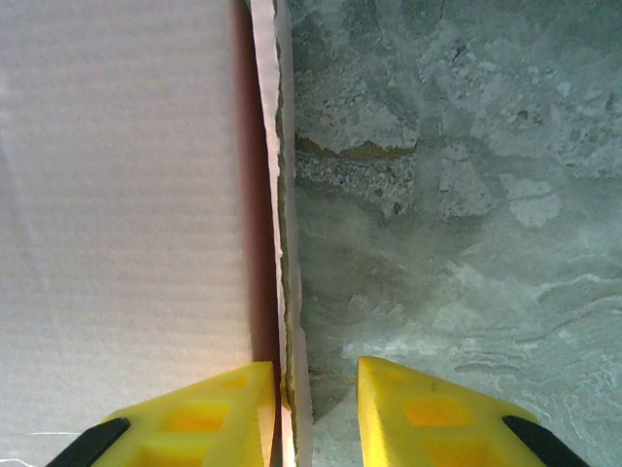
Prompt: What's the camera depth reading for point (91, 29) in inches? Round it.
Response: 5 inches

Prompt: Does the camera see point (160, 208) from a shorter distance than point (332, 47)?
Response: no

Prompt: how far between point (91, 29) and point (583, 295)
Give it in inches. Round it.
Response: 6 inches

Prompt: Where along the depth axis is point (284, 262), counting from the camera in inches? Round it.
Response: 4 inches

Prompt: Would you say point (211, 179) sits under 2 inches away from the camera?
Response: no

